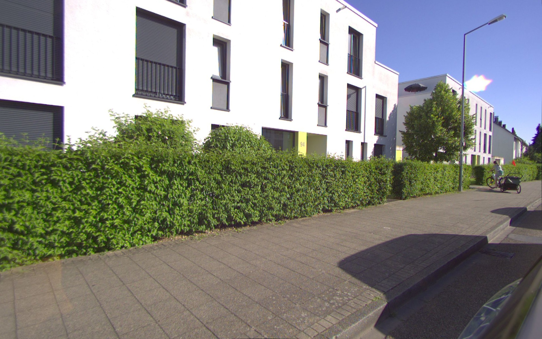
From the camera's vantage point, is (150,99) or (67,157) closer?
(67,157)

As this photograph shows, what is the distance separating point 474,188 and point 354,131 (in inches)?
327

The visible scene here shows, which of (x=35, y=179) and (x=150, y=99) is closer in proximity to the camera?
(x=35, y=179)

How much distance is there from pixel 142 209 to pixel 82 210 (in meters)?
0.77

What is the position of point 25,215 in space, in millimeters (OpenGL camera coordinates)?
(-3042, -597, -3531)

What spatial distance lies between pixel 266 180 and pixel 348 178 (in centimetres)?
306

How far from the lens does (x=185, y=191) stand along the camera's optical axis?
16.0 feet

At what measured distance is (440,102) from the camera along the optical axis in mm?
17025

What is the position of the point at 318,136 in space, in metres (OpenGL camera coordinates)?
(2.54, 1.44, -13.79)

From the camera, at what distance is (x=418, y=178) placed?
1163cm

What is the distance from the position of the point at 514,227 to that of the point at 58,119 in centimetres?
1165

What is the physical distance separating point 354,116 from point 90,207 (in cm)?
1369

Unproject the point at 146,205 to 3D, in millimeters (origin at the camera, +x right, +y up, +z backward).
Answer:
(-1896, -587, -4385)

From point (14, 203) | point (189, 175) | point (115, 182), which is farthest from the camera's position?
point (189, 175)

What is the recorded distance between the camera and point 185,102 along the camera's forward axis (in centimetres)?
852

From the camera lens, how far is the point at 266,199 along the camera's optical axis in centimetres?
612

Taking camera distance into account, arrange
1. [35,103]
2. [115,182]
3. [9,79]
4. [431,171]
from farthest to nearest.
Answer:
[431,171]
[35,103]
[9,79]
[115,182]

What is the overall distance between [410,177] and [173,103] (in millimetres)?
9182

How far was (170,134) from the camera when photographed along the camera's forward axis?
226 inches

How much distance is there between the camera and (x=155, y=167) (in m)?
4.55

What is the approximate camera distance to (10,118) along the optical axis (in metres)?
6.17

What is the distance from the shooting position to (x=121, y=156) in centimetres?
415

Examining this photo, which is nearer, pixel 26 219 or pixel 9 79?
pixel 26 219
